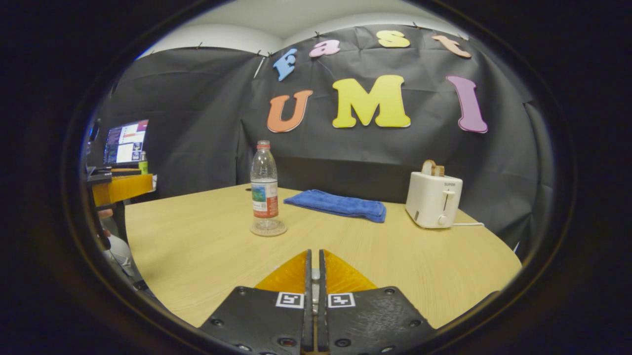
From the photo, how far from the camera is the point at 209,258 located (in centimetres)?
19.3

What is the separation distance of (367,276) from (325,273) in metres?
0.15

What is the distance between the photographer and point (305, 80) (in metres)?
0.77

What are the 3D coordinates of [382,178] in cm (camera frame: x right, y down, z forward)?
(26.8, -1.6, 60.6)

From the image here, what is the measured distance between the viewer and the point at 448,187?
30.3 centimetres

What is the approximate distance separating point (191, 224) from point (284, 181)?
58.1 cm

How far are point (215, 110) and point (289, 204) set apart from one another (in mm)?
955

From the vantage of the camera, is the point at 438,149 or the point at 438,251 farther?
the point at 438,149

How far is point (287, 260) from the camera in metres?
0.23

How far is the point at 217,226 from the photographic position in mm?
321

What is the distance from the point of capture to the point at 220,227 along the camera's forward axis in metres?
0.32

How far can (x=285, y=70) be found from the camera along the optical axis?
85.8cm

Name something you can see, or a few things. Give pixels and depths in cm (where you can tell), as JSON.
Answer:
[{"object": "white toaster", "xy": [433, 199], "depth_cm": 33.0}, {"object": "round coaster", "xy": [268, 229], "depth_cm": 33.8}, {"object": "blue towel", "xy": [338, 204], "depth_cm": 52.1}, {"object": "clear water bottle", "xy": [264, 190]}]

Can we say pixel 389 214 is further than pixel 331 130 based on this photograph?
No

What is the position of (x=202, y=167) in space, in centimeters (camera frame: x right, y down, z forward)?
(-75.0, -10.6, 82.3)

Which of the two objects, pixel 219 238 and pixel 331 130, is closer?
pixel 219 238

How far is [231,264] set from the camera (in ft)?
0.64

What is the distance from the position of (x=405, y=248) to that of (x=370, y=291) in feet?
0.87
